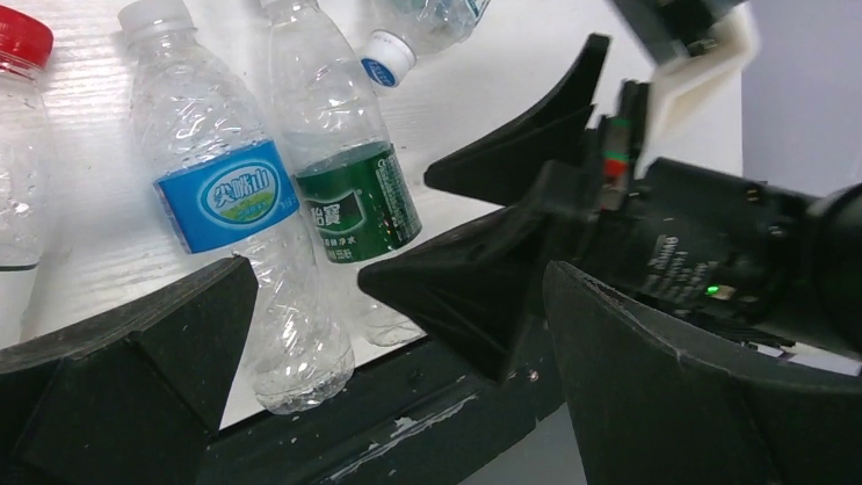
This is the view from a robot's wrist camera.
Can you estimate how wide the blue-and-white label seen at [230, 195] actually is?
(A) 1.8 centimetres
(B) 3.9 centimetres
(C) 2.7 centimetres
B
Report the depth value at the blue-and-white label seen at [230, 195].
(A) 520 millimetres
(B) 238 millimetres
B
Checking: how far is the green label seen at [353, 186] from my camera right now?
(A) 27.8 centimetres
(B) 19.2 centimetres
A
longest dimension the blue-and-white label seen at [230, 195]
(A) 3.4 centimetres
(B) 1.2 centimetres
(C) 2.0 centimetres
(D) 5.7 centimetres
D
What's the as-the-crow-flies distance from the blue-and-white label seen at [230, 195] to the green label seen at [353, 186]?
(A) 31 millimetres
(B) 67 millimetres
B
